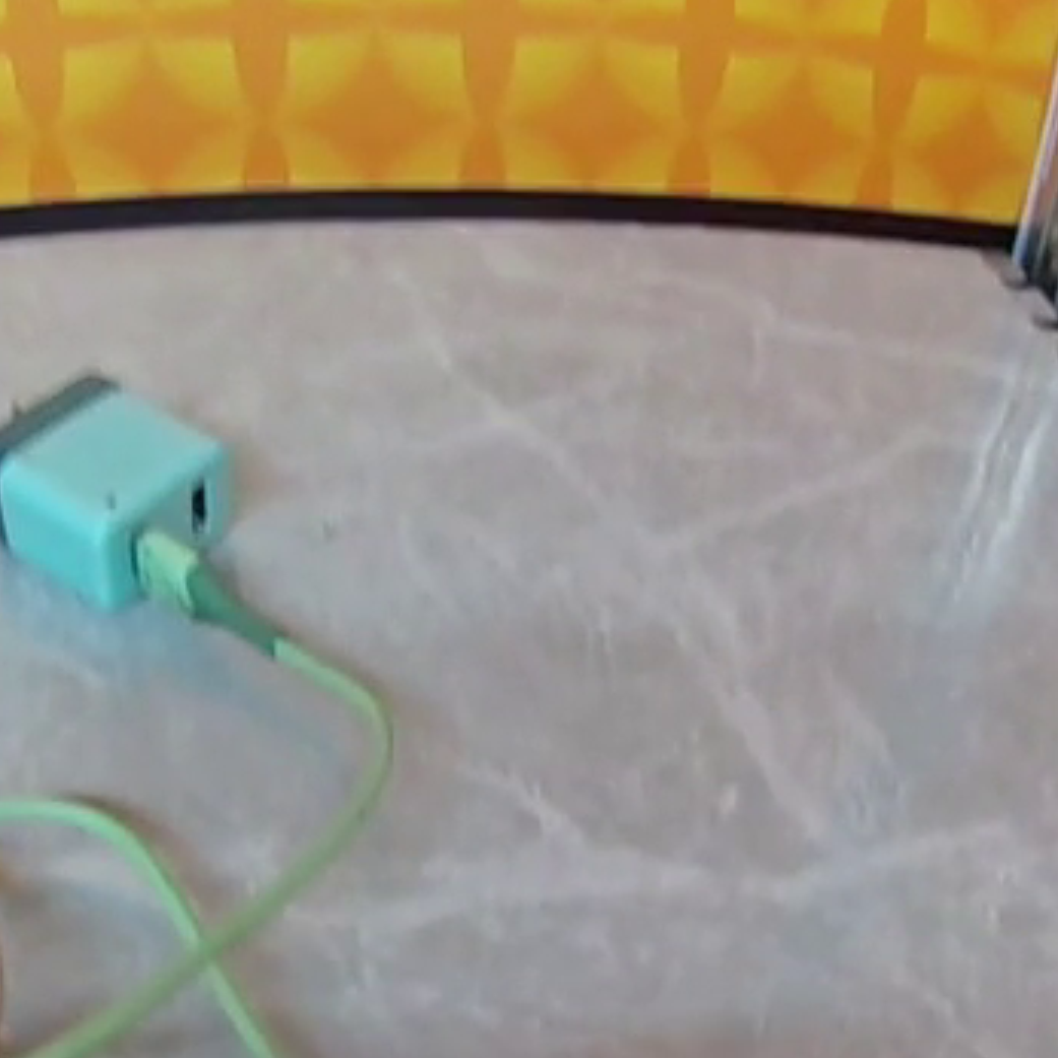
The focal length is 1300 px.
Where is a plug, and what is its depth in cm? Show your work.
Pixel: (86, 471)
Edges: (0, 426), (200, 550)
Size in pixels = √((200 − 0)² + (550 − 426)²) = 235 px
Actual size ≈ 5.1 cm
Depth = focal length × actual size ÷ size in pixels = 1300 × 5.1 ÷ 235 = 28.2 cm
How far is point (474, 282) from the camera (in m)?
0.37
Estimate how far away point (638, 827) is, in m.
0.23
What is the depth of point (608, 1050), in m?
0.19
